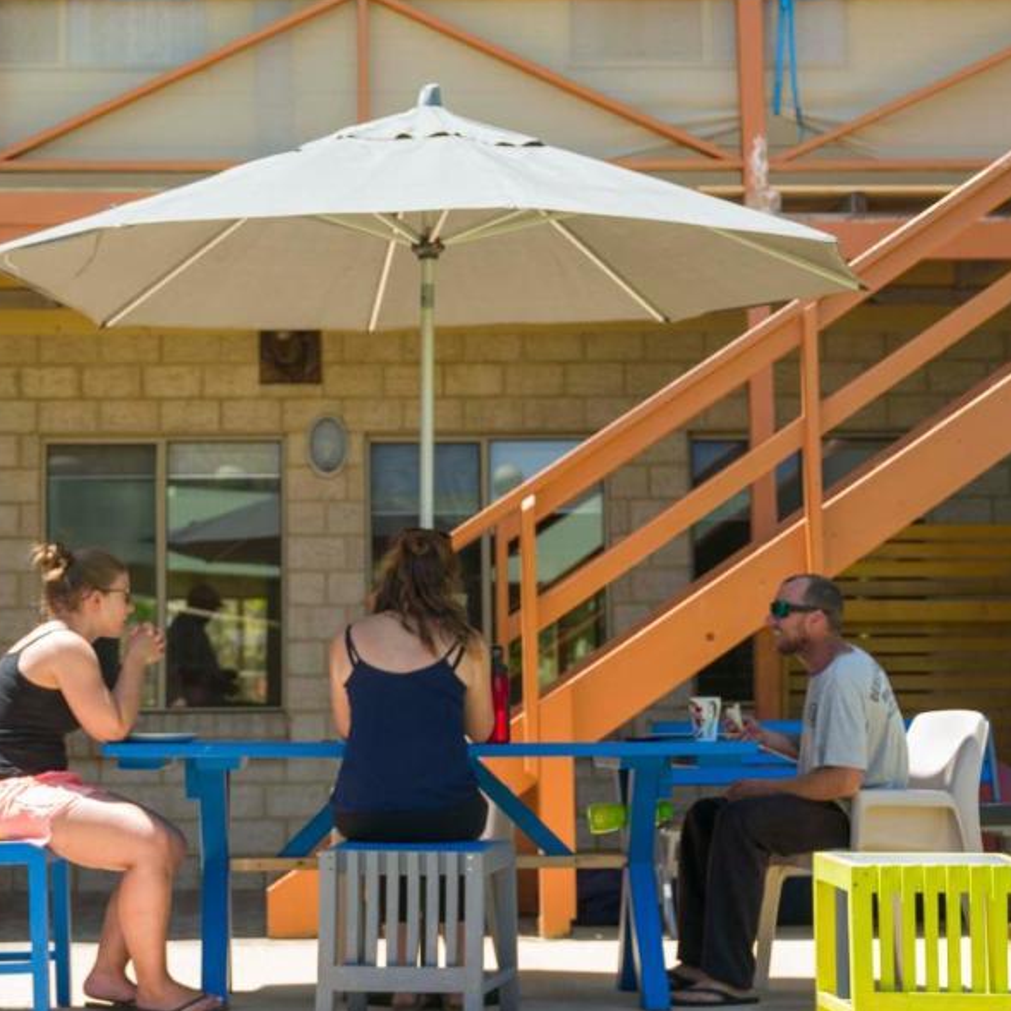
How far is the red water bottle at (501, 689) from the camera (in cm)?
708.6
